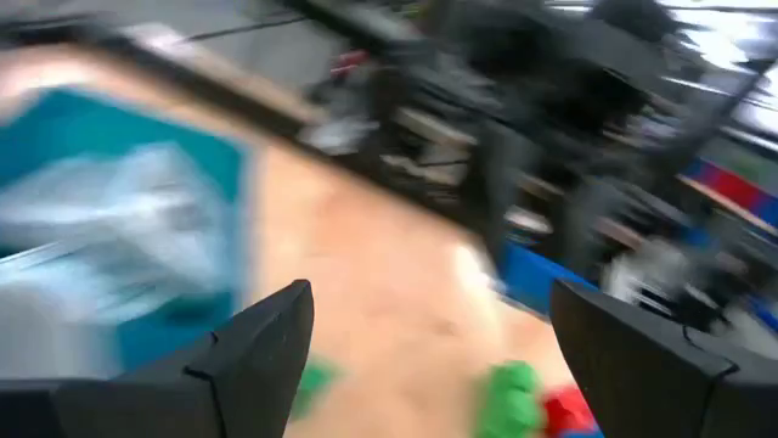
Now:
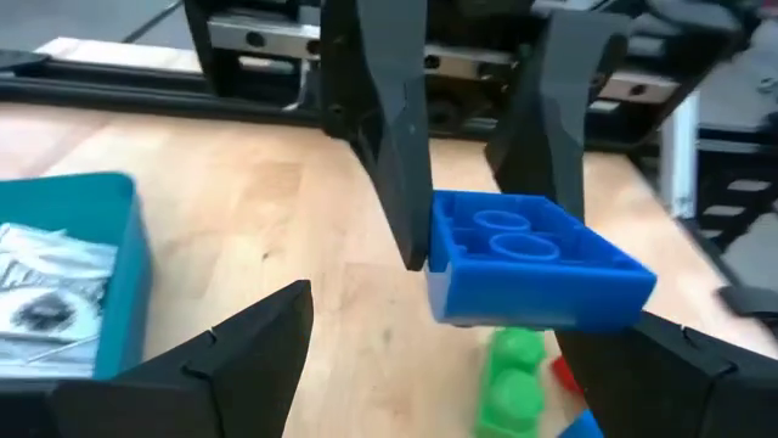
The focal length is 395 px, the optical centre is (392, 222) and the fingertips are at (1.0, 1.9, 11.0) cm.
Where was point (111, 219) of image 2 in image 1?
[217, 180]
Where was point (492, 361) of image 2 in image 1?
[496, 386]
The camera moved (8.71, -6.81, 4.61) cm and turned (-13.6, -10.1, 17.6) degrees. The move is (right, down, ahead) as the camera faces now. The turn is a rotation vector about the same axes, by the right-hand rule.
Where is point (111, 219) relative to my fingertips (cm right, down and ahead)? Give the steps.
Same point in image 1: (217, 180)
Lens distortion: small
Without the rotation = (217, 180) rotated by (13.6, 10.1, -17.6) degrees = (271, 133)
Shift in x = 271 - 111 = 160 px
Pixels from centre = 271 - 392 = -121 px
Depth = (focal length * move right - pixels from centre * move ahead) / shift = (395 * 8.71 - (-121) * 4.61) / 160 = (3440.45 - (-557.81)) / 160 = 3998.26 / 160 = 25.0 cm
Right of the camera ≈ -18.0 cm
Down from the camera ≈ -0.2 cm
From the fingertips = (right, down, depth) - fingertips = (-18.0, -0.2, 25.0) - (1.0, 1.9, 11.0) = (-19.0, -2.1, 14.0) cm
Between the fingers? no
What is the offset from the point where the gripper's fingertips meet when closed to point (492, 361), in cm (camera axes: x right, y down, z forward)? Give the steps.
Same point in image 1: (496, 386)
Lens distortion: small
Without the rotation = (496, 386) rotated by (13.6, 10.1, -17.6) degrees = (598, 244)
Shift in y = 244 - 361 = -117 px
Pixels from centre = 244 - 222 = 22 px
Depth = (focal length * move down - pixels from centre * move ahead) / shift = (395 * (-6.81) - 22 * 4.61) / (-117) = (-2689.95 - 101.42) / (-117) = -2791.37 / (-117) = 23.9 cm
Right of the camera = (x - centre x) * depth / focal length = (492 - 392) * 23.9 / 395 = 6.1 cm
Down from the camera = (y - centre y) * depth / focal length = (361 - 222) * 23.9 / 395 = 8.4 cm
From the fingertips = (right, down, depth) - fingertips = (6.1, 8.4, 23.9) - (1.0, 1.9, 11.0) = (5.1, 6.5, 12.9) cm
Between the fingers? no
